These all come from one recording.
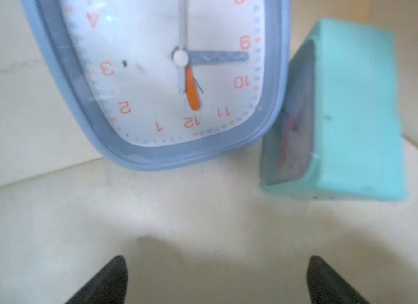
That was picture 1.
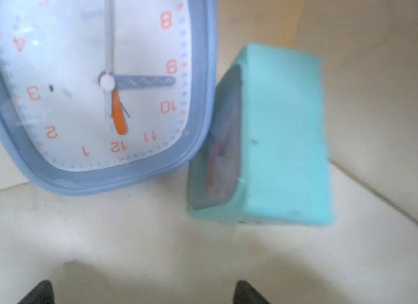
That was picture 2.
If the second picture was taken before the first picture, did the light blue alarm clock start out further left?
yes
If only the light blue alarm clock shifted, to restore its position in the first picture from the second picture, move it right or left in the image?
right
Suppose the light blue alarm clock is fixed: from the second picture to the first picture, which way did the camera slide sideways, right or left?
left
